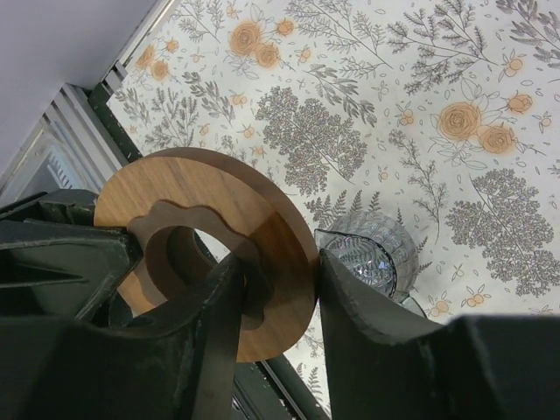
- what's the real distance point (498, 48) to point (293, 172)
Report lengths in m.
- 0.249 m
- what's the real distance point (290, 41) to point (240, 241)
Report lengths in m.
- 0.369 m
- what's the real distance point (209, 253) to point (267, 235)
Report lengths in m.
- 0.374 m
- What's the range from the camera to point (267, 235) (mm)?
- 121 mm
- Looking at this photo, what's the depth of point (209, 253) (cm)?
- 47.9 cm
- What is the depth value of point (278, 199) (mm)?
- 120 mm
